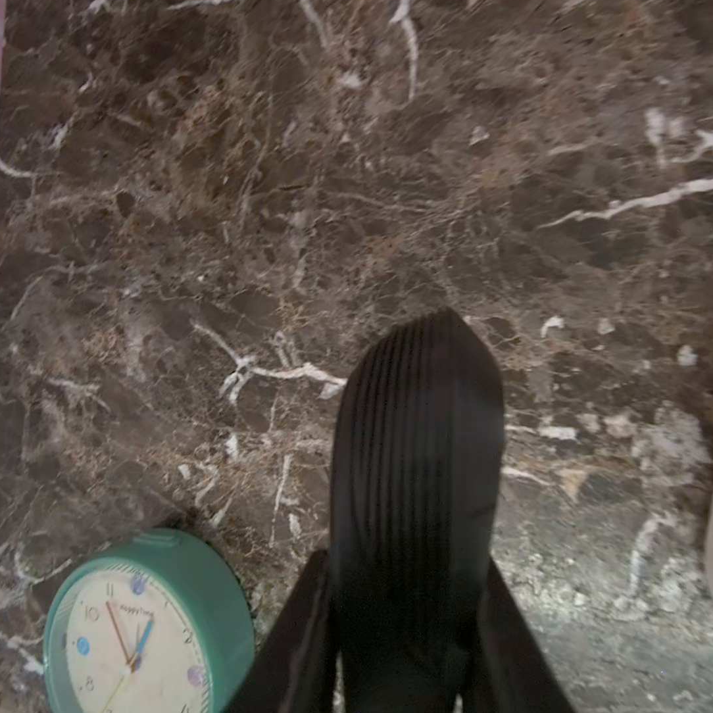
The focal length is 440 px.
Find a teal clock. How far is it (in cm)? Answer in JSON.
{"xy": [148, 624], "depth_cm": 25.1}
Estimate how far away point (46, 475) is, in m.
0.32
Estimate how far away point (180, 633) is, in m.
0.24
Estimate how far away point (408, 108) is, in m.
0.25
